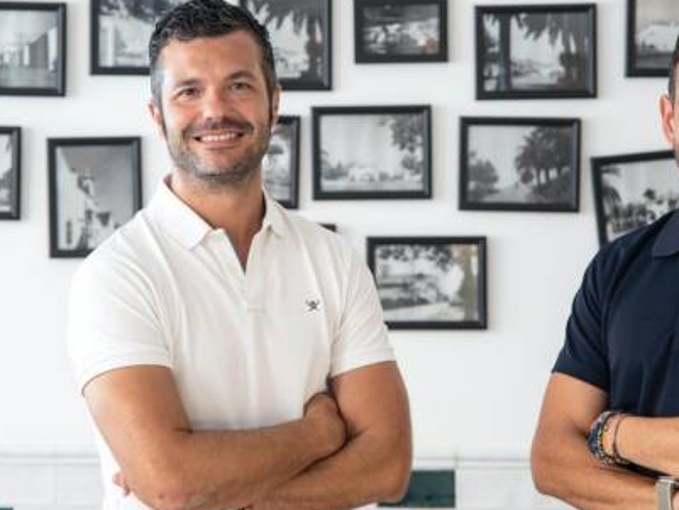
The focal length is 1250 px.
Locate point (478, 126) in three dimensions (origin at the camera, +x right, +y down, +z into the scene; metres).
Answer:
(0.34, -0.32, 3.06)

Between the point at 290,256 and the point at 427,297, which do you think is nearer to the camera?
the point at 290,256

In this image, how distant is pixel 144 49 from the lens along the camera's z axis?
3070 millimetres

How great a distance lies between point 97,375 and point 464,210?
149cm

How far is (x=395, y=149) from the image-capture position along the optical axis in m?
3.07

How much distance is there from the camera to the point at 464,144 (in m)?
3.06

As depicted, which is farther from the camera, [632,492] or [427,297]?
[427,297]

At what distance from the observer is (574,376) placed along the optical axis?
2134mm

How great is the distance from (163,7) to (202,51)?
128 cm

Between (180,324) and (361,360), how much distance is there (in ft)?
0.95

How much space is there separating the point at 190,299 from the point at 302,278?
7.1 inches

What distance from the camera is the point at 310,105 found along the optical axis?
307 centimetres

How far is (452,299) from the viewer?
3.08 m

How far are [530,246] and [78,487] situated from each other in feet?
4.14

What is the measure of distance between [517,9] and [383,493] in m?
1.54

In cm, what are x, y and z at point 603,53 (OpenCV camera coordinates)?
(65, -50, 305)

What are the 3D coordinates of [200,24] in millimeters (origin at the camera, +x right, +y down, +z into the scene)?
(-208, -345, 1855)

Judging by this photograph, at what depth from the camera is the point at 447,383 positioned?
310 centimetres

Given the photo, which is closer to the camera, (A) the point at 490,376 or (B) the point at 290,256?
(B) the point at 290,256

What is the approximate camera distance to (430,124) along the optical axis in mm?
3062

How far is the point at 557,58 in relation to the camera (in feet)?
9.98
